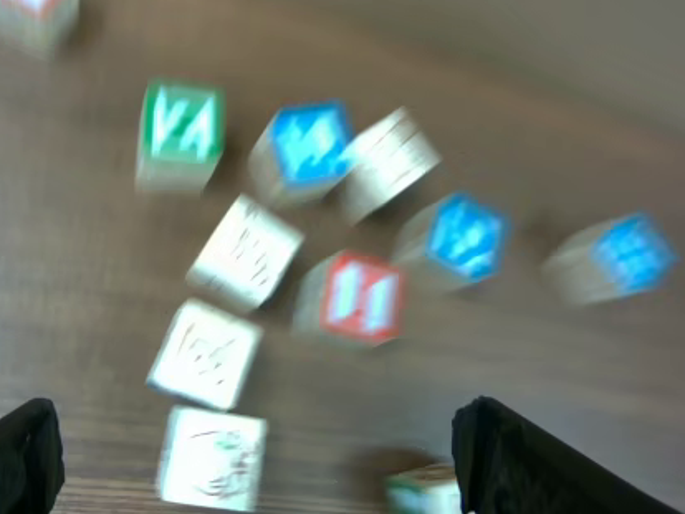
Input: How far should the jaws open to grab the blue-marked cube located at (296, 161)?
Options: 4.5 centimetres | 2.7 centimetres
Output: 4.5 centimetres
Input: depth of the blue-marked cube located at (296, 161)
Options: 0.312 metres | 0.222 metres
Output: 0.222 metres
